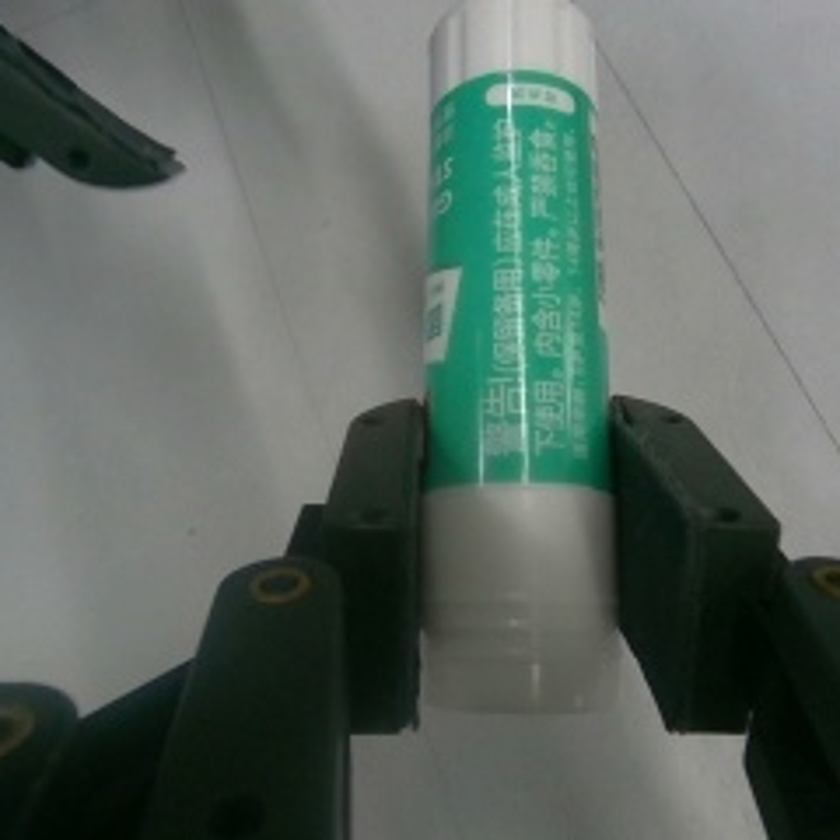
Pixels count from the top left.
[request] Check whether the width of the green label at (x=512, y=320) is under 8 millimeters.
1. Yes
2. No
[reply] 2. No
